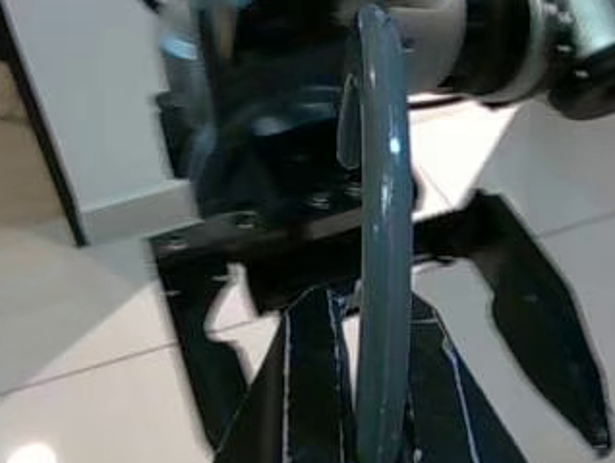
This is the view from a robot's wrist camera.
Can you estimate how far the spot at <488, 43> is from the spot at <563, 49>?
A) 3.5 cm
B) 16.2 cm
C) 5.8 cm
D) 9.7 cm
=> A
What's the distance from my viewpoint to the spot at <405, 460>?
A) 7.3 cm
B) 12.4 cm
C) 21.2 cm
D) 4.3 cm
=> A
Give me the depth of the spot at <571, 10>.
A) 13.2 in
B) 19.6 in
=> A
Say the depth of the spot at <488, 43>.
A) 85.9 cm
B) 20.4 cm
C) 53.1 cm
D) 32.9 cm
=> D
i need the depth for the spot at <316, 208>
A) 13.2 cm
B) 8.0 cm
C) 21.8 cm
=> C
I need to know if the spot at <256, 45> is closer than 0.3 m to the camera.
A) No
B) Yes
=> B
